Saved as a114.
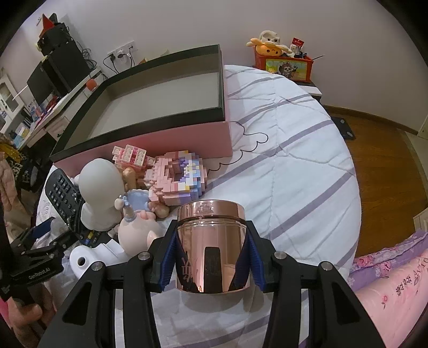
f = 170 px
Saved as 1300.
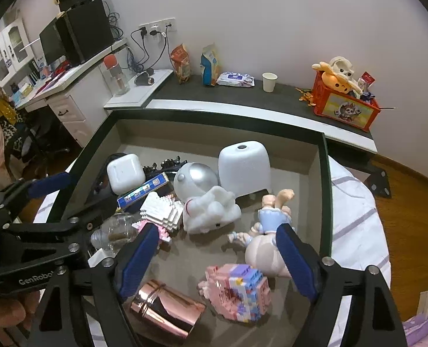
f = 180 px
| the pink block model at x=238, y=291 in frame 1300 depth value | 11 cm |
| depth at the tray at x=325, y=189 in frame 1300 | 14 cm |
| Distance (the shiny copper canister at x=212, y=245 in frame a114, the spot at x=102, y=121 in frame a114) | 33 cm |
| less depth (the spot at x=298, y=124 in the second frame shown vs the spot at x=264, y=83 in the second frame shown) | the spot at x=298, y=124 in the second frame shown |
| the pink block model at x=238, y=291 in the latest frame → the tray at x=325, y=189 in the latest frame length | 11 cm |
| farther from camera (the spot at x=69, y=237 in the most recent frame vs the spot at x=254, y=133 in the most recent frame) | the spot at x=254, y=133 in the most recent frame |
